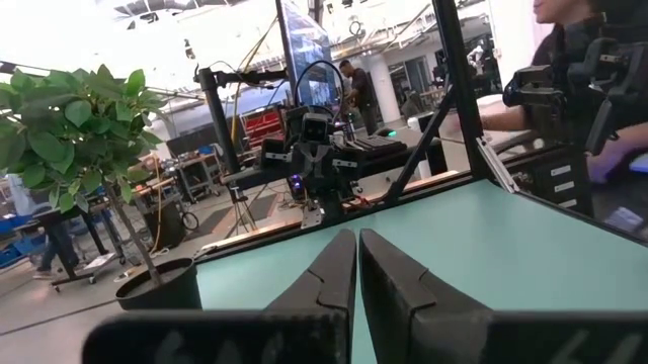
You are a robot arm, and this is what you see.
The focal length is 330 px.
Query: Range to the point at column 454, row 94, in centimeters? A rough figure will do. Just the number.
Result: 73
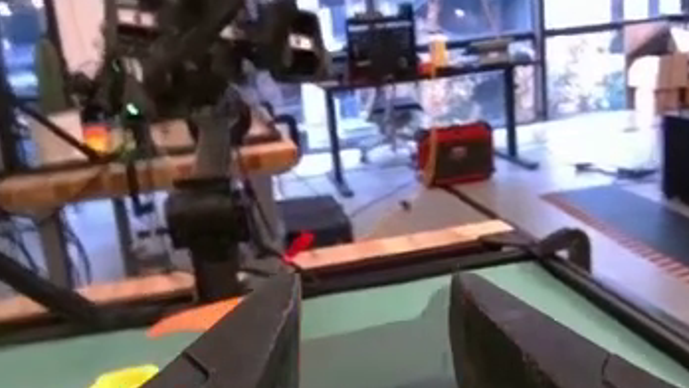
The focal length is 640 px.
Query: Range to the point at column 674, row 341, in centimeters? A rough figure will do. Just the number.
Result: 53
